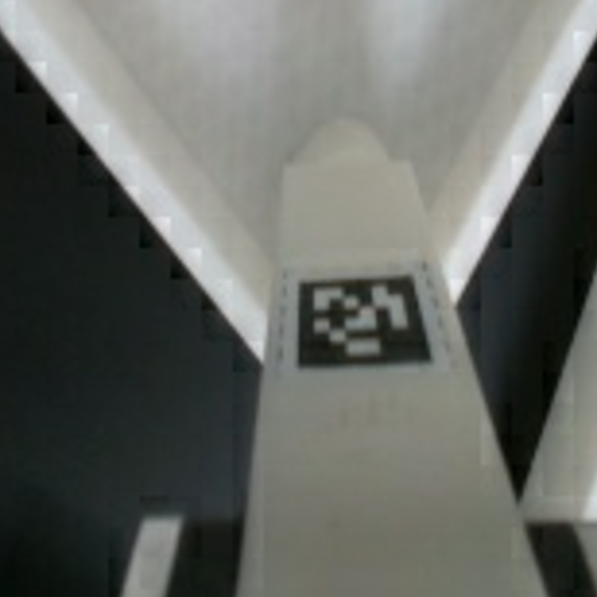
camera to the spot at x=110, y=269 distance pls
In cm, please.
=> 18.7 centimetres
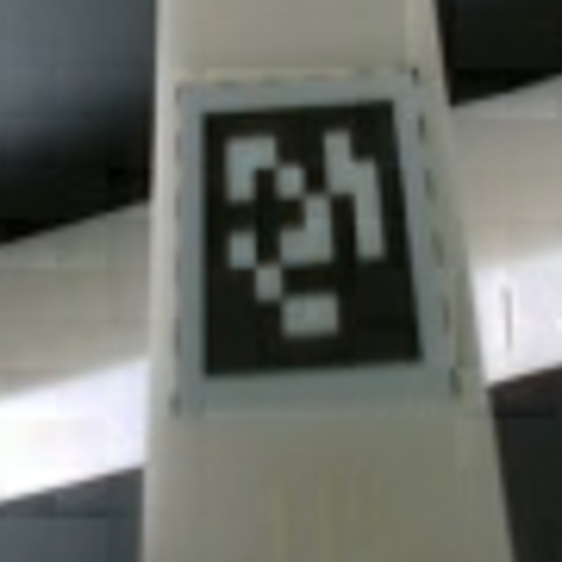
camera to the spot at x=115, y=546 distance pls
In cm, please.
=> 30.1 centimetres
